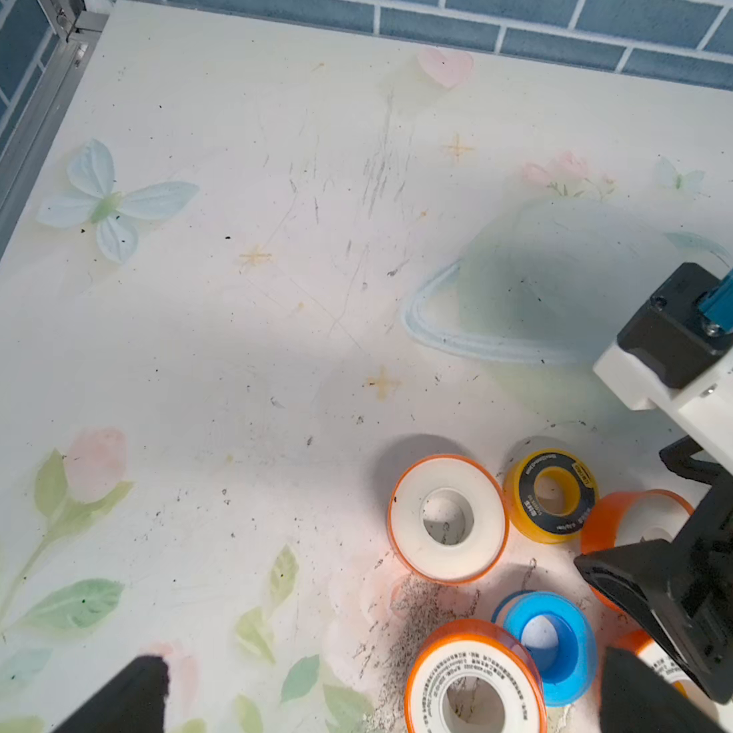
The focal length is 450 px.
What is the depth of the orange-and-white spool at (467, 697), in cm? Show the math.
True span ≈ 7.0 cm
Opposite edges: (404, 697), (542, 697)
Span in the image = 542 - 404 = 138 px
Depth = focal length * true span / span in the image = 450 * 7.0 / 138 = 22.8 cm
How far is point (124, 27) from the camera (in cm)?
42.1
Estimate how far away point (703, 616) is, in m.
0.167
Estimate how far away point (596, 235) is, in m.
0.371
